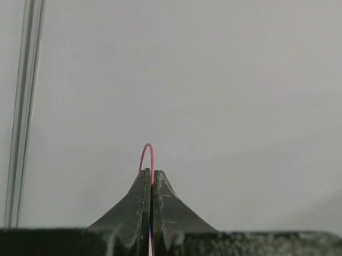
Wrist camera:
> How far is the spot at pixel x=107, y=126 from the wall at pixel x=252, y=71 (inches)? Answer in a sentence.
The vector from the spot at pixel x=107, y=126 to the wall at pixel x=252, y=71 has a length of 14.5 inches.
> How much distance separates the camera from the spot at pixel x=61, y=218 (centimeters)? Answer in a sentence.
The range from the camera to the spot at pixel x=61, y=218 is 80.9 centimeters.
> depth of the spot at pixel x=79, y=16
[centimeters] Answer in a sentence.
The range from the camera to the spot at pixel x=79, y=16 is 64.8 centimeters.
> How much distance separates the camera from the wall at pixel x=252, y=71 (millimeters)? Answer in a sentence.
The wall at pixel x=252, y=71 has a depth from the camera of 702 millimeters.
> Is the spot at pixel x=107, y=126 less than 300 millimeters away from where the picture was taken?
no
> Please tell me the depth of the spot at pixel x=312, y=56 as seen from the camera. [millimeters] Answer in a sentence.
In this image, the depth of the spot at pixel x=312, y=56 is roughly 697 millimeters.
